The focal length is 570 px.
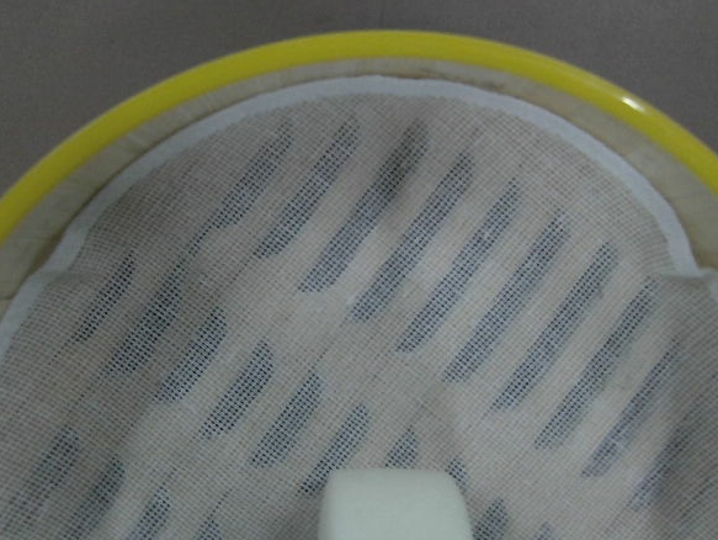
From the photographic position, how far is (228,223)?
157 mm

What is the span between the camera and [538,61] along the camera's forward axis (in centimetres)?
12.6

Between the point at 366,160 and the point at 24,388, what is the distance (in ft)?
0.358

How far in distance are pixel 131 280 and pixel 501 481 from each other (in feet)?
0.389

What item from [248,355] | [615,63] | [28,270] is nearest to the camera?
[28,270]

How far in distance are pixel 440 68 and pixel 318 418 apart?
0.098 metres

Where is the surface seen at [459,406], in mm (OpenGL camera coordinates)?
(29, -39, -164)

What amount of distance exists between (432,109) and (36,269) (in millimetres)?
108

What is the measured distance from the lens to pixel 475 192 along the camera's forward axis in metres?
0.161

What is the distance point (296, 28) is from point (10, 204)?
104 millimetres

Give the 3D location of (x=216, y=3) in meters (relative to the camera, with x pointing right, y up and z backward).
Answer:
(-0.045, 0.084, -0.181)

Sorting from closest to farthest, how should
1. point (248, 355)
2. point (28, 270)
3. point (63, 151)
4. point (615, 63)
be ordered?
point (63, 151) < point (28, 270) < point (248, 355) < point (615, 63)

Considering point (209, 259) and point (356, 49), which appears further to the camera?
point (209, 259)

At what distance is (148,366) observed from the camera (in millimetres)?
158

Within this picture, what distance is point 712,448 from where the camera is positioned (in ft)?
0.528

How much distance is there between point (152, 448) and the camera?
16.0 centimetres

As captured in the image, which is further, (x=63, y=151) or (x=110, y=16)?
(x=110, y=16)

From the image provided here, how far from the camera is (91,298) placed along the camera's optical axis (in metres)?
0.151

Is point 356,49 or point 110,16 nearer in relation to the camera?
point 356,49

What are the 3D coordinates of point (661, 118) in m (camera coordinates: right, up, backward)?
(0.067, 0.034, -0.129)

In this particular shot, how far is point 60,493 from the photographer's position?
153mm

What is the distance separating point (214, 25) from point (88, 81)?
44mm

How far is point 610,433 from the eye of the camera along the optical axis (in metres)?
0.167
